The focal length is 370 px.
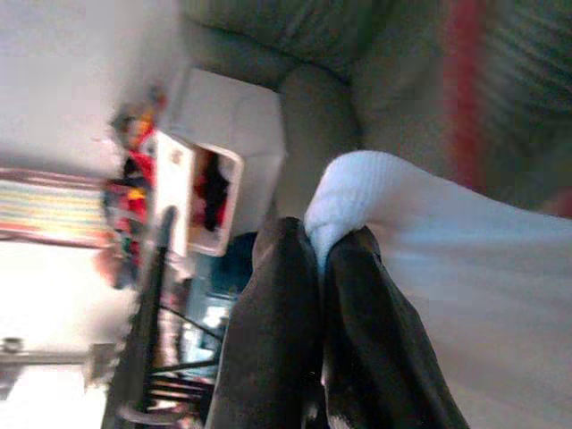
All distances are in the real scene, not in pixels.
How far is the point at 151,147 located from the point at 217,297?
57.0 cm

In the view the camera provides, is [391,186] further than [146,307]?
No

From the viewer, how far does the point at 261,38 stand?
913mm

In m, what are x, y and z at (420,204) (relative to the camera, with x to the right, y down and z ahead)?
(0.035, -0.003, 0.096)

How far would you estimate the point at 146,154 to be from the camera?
115.7 centimetres

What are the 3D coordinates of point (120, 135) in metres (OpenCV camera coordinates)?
(-0.545, -0.256, 1.163)

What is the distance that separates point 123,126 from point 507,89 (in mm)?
1069

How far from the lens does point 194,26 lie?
95.6cm

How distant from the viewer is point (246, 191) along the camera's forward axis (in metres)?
0.822

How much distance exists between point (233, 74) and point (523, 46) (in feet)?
2.404

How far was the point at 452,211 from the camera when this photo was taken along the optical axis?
4.03 inches

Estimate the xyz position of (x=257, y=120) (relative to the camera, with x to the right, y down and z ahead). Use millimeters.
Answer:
(-72, -222, 852)

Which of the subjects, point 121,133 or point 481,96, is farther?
point 121,133

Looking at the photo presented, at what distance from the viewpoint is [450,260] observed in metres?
0.109

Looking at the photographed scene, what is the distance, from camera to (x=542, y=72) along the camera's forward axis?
43.5 cm

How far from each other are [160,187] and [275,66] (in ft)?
1.458

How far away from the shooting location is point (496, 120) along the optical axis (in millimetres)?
481

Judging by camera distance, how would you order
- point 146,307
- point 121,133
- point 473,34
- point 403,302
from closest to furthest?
point 403,302 → point 146,307 → point 473,34 → point 121,133

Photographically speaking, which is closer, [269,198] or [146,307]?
[146,307]

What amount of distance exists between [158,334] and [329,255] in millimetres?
359

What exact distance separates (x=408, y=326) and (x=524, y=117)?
524 millimetres

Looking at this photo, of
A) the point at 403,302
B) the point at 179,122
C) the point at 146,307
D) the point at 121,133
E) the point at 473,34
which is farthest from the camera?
the point at 121,133

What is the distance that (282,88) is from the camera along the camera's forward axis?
3.114 ft
